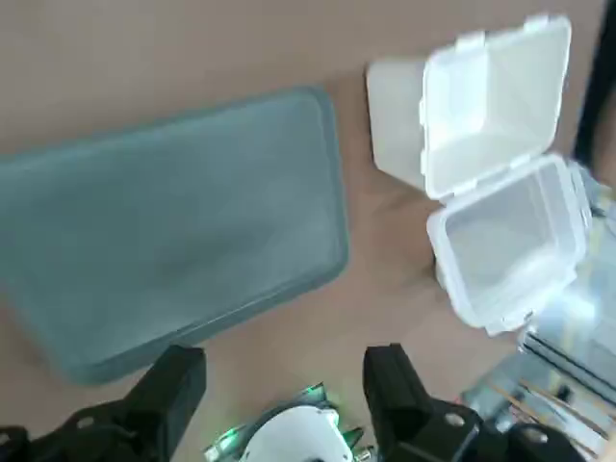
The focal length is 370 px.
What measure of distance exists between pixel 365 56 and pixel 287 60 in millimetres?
97

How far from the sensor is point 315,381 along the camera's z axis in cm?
58.5

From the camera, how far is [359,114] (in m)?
0.44

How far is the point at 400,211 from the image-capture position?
0.54m

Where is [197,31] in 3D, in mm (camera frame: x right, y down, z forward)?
(-101, -183, 331)

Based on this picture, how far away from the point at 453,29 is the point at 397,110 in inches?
6.56

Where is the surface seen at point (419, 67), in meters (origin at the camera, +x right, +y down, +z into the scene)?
(0.101, -0.156, 0.346)

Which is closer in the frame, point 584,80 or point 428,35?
point 428,35

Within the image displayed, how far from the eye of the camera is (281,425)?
550mm

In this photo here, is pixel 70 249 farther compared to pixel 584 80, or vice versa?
pixel 584 80

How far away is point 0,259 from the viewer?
12.57 inches

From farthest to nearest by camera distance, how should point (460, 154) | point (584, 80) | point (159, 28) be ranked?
point (584, 80), point (460, 154), point (159, 28)

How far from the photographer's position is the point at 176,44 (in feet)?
1.07

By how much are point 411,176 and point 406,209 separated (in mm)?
134

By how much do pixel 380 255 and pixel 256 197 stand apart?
224 millimetres

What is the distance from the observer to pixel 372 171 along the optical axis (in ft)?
1.59

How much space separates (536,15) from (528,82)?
0.427ft

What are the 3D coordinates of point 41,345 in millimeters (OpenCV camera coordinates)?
(-264, 108, 362)

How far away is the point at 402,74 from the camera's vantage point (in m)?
0.37

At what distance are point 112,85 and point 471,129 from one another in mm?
461

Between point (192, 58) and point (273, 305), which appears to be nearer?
point (192, 58)

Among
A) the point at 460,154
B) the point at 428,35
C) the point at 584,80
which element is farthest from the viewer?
the point at 584,80

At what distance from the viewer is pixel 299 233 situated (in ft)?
1.52
